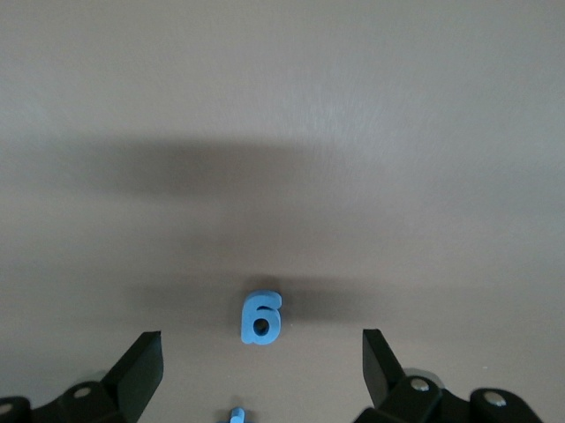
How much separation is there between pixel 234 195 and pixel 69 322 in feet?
0.434

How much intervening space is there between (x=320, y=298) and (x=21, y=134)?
19.7 centimetres

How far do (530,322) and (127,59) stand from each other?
0.290m

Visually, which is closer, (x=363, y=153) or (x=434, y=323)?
(x=363, y=153)

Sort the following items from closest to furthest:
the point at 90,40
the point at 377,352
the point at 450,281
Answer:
the point at 377,352 < the point at 90,40 < the point at 450,281

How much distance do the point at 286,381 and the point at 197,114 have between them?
0.576ft

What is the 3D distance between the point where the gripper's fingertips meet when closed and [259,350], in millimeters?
61

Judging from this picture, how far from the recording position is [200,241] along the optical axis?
20.4cm

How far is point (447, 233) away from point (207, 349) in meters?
0.166

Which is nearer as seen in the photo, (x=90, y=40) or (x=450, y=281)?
(x=90, y=40)

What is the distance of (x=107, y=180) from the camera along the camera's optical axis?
7.70 inches

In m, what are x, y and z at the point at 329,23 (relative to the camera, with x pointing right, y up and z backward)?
(0.024, 0.102, -0.183)

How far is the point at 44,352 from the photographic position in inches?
8.45

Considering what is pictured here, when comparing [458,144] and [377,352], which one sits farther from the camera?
[458,144]

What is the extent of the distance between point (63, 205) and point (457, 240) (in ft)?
0.773

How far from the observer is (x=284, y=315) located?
214mm

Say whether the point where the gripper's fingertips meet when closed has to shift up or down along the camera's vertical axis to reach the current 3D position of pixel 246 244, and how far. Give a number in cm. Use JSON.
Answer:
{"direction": "up", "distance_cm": 4.1}

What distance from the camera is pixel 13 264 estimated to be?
20.4 cm

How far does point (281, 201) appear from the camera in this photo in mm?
200

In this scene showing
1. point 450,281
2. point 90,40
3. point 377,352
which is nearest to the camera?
point 377,352

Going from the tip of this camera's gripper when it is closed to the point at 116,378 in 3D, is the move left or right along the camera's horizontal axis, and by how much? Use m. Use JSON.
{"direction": "left", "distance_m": 0.046}

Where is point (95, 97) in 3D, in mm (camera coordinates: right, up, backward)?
(-104, 64, -187)

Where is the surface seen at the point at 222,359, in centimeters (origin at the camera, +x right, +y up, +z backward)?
(-4.0, -9.5, -21.8)

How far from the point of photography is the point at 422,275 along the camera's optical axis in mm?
211

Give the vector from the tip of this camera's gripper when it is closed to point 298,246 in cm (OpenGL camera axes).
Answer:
(1.9, 4.0, -4.2)

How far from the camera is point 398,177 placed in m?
0.199

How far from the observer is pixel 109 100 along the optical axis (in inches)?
7.37
